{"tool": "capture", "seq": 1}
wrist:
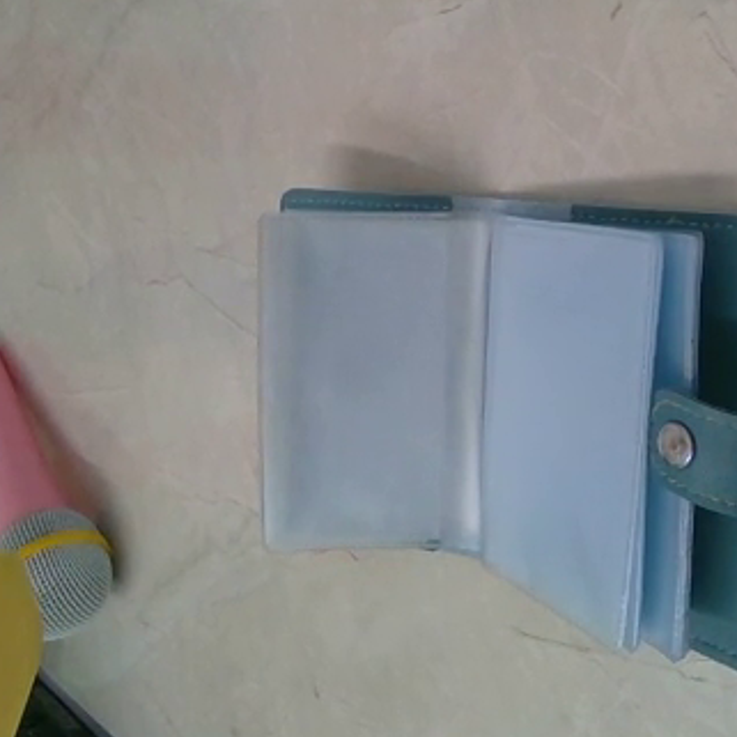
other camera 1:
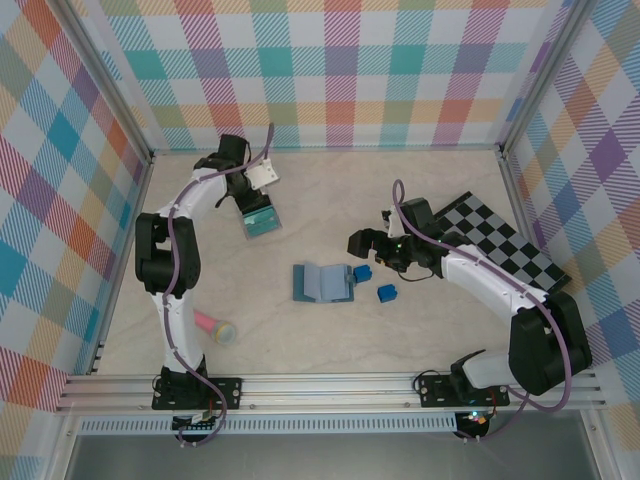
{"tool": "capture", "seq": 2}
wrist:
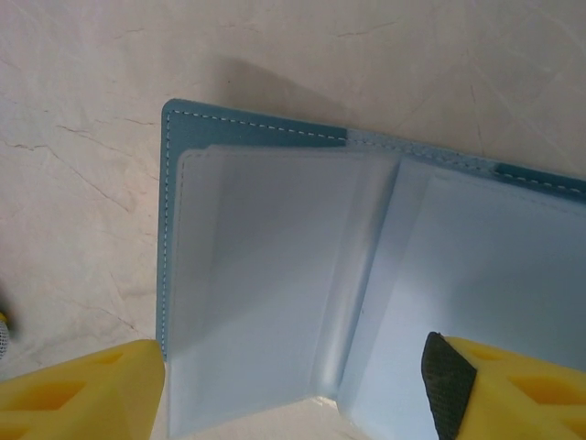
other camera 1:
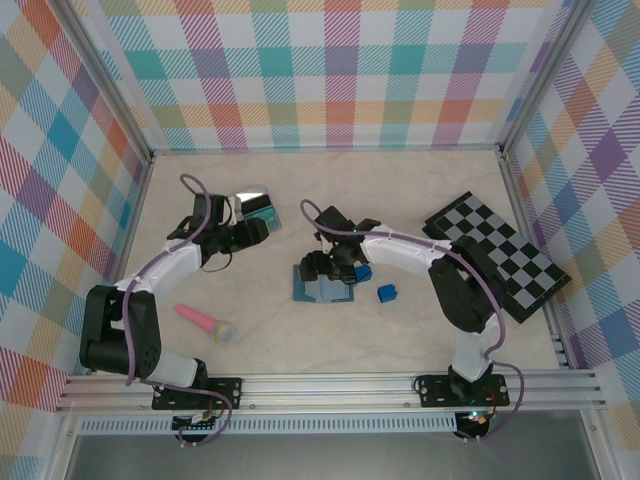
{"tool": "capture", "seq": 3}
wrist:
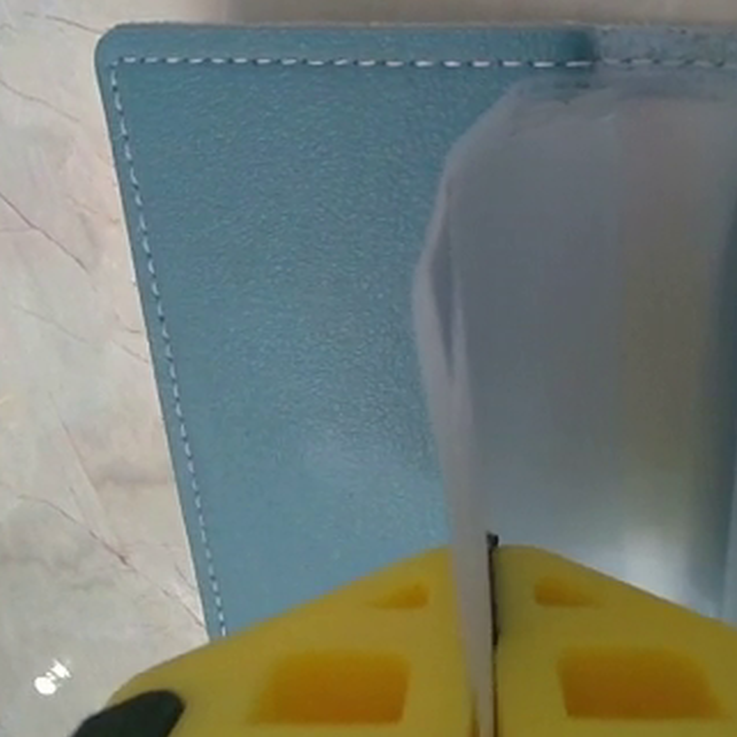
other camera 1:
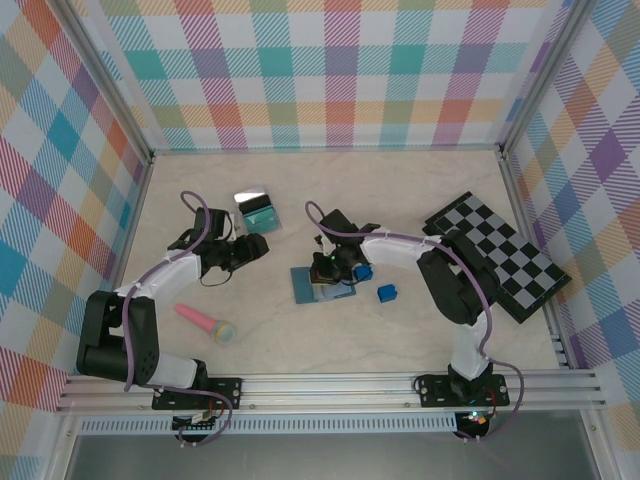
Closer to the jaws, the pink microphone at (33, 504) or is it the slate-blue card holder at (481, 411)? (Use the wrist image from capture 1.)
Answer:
the slate-blue card holder
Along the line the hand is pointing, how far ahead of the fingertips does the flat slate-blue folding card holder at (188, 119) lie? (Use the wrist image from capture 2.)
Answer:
0.048 m
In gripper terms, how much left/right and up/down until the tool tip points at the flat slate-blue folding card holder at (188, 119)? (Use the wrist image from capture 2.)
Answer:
0.033 m to the left / 0.051 m up
